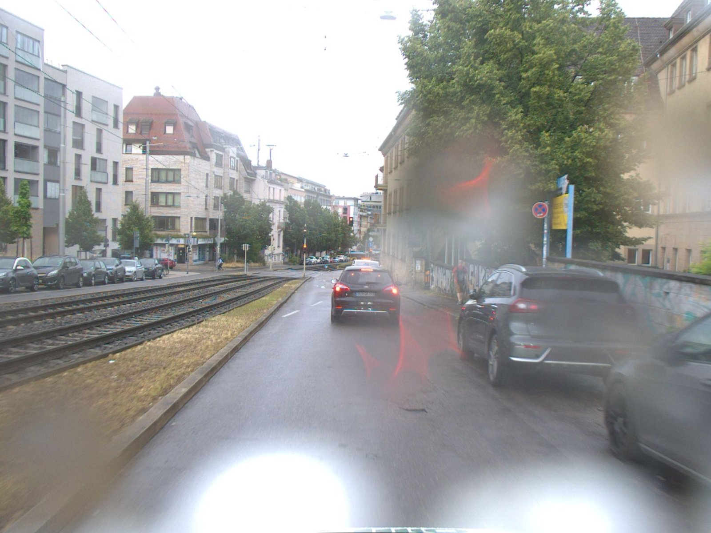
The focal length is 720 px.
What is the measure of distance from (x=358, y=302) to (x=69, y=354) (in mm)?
8316

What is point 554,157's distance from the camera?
24.2m

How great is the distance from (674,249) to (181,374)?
43.0m

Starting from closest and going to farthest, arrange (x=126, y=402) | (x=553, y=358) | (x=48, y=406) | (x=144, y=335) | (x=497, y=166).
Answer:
(x=48, y=406), (x=126, y=402), (x=553, y=358), (x=144, y=335), (x=497, y=166)

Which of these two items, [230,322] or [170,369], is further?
[230,322]

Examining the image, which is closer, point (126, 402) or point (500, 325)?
point (126, 402)

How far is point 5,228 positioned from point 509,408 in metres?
46.1

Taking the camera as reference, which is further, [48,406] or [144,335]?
[144,335]

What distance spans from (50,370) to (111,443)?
345cm

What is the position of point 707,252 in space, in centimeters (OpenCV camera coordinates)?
(641, -23, 1291)

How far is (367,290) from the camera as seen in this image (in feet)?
57.9

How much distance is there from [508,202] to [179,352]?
16.2 m

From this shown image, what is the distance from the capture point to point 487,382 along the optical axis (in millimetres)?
9381

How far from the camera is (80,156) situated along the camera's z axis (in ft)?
229

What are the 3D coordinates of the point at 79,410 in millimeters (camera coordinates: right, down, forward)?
(-2495, 1239, 6555)

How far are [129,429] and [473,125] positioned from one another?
19077mm

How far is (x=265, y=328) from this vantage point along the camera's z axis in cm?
1679

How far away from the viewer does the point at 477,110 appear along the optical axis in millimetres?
23271

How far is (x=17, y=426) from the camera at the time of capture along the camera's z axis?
572 cm

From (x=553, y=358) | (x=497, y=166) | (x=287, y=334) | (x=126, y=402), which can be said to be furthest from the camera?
(x=497, y=166)

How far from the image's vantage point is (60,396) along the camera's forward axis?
7.01 m

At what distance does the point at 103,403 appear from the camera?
7.11 meters

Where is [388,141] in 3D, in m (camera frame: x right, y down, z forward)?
(3.24, -11.55, 69.44)
